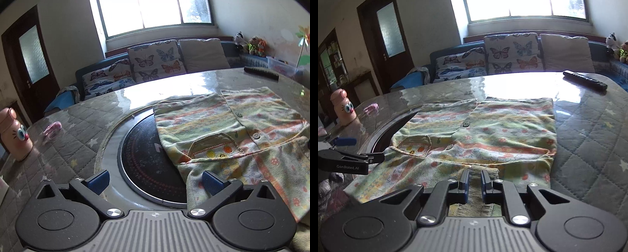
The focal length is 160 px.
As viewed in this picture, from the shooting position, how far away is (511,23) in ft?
6.67

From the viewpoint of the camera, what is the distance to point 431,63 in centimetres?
187.1

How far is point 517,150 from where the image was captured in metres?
0.22

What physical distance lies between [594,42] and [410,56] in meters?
2.47

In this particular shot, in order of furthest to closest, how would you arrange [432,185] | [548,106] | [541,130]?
[548,106], [541,130], [432,185]

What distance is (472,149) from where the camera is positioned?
240mm

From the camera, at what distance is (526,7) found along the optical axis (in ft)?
6.31

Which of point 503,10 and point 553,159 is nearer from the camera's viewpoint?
point 553,159

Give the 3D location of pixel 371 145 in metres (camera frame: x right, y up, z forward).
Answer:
(-0.254, -0.045, 0.335)

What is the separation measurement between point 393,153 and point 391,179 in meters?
0.07

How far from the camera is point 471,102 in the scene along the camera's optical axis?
0.38 m

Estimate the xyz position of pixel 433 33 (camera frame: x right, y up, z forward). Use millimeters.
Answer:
(-518, 1231, 1801)

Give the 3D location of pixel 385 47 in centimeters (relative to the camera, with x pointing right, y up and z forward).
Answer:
(-156.6, 143.2, 227.9)

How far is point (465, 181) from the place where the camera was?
4.06 inches

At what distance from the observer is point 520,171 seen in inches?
7.02

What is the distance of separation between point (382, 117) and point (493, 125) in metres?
0.37

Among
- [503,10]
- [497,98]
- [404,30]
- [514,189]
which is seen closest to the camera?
[514,189]

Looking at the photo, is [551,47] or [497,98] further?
[551,47]

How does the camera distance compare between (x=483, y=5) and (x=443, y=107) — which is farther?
(x=483, y=5)

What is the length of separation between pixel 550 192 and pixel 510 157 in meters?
0.14

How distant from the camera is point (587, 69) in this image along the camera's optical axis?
129.7cm

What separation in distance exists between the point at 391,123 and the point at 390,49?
2.67 m

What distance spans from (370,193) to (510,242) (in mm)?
231
